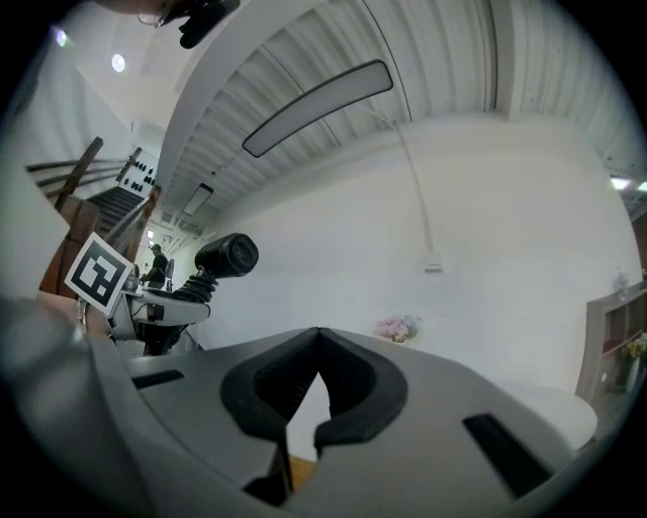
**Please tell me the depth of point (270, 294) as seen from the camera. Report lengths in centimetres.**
~124.8 cm

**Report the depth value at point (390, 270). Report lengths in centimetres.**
~79.6 cm

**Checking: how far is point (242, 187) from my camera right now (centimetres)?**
~207.9 cm

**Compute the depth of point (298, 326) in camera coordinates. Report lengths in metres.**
~1.004 m

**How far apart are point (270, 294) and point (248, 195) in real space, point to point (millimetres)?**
~1723 mm

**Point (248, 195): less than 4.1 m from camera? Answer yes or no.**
Yes

